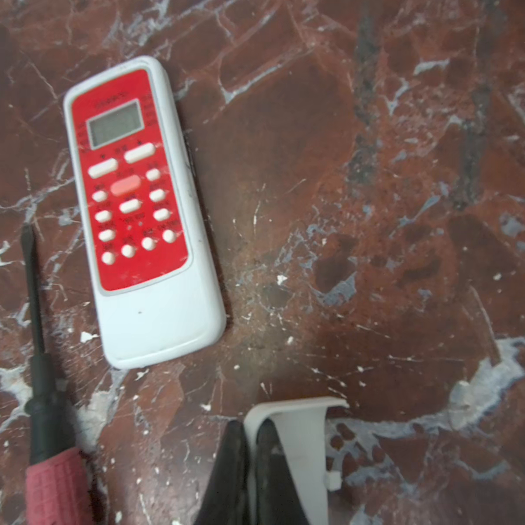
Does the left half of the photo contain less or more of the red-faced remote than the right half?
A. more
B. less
A
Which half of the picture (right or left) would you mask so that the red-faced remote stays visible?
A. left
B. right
B
